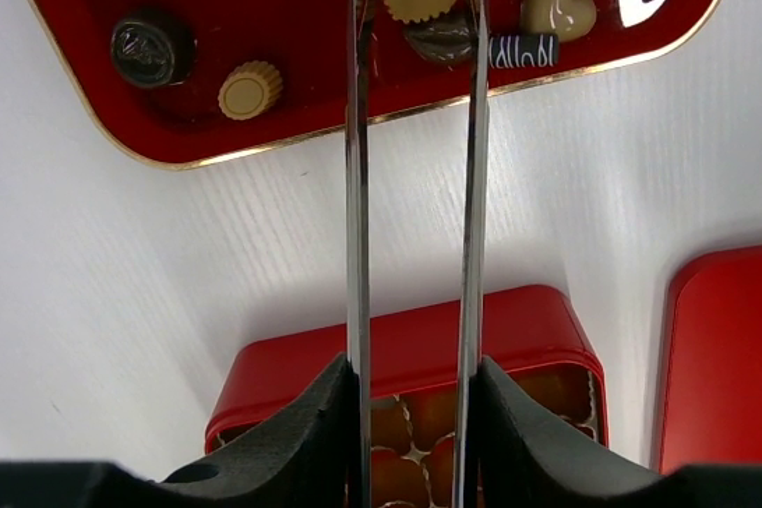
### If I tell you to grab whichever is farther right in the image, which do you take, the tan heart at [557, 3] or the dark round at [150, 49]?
the tan heart

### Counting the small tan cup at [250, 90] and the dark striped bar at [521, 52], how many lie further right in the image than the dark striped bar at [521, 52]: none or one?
none

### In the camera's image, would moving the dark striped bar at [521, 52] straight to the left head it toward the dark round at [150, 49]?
yes

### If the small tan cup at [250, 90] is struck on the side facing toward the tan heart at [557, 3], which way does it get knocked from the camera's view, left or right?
left

